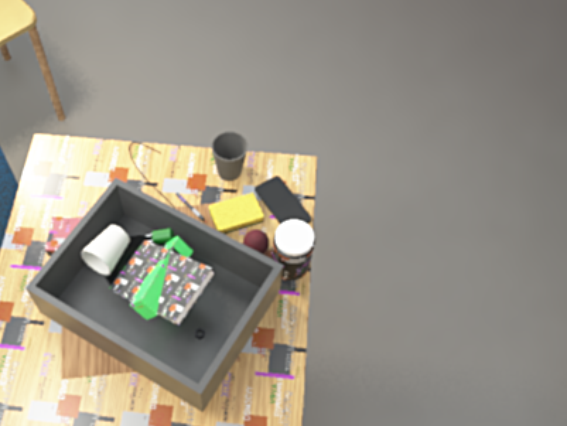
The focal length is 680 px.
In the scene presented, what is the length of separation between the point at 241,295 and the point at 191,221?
188 mm

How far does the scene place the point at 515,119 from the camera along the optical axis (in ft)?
8.28

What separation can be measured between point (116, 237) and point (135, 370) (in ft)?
0.88

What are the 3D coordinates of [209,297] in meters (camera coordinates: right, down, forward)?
(-0.153, 0.176, 1.388)

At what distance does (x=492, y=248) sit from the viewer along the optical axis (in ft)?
7.34

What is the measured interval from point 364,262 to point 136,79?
108.6 cm

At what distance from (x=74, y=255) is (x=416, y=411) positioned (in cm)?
110.5

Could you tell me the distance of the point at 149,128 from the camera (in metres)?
2.40

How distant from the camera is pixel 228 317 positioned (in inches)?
53.84

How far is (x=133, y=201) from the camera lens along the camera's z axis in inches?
55.22

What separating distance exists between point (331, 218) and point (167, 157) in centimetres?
81.7

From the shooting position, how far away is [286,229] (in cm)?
135.0

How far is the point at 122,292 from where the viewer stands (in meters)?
1.29

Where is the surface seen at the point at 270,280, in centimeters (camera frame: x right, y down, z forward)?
(-2.6, 13.0, 128.9)

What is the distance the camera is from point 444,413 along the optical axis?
6.351ft

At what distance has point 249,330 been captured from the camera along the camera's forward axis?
1305 millimetres

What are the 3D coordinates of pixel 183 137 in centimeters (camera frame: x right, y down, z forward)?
(-35.7, -26.3, 238.7)
